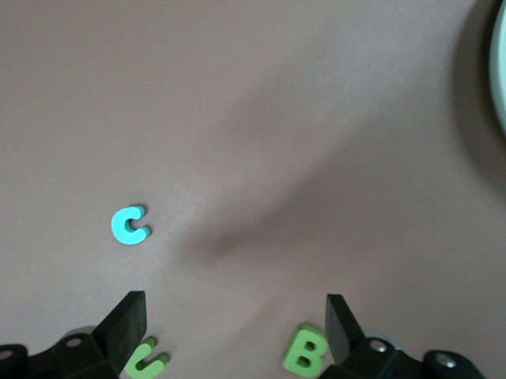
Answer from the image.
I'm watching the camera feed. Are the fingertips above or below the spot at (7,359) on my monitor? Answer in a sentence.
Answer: In the image, the fingertips are above the spot at (7,359).
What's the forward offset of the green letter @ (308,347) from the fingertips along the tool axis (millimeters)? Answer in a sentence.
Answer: The green letter @ (308,347) lies ahead of the gripper tips, along the gripper axis, by 40mm.
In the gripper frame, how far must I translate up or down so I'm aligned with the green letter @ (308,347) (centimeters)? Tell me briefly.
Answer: The gripper should go 4.7cm down.
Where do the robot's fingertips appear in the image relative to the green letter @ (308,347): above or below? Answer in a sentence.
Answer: In the image, the robot's fingertips are above the green letter @ (308,347).
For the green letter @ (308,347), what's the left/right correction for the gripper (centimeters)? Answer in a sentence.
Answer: The side offset from the fingertips to the green letter @ (308,347) works out to 4.7cm to the right.
